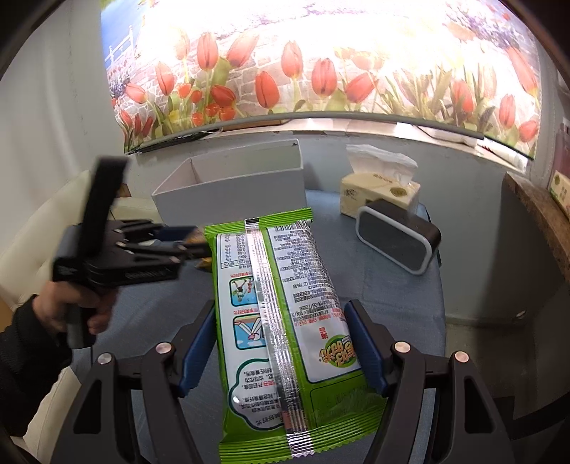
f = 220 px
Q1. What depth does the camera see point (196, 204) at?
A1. 371 mm

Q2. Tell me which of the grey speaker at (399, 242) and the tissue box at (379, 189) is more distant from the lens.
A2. the tissue box

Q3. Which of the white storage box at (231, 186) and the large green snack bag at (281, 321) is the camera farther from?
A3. the white storage box

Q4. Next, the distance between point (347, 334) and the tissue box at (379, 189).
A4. 313 mm

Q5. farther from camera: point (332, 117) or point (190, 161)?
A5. point (190, 161)

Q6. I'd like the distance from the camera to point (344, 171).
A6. 542 mm

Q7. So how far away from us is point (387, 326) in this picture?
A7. 240 mm

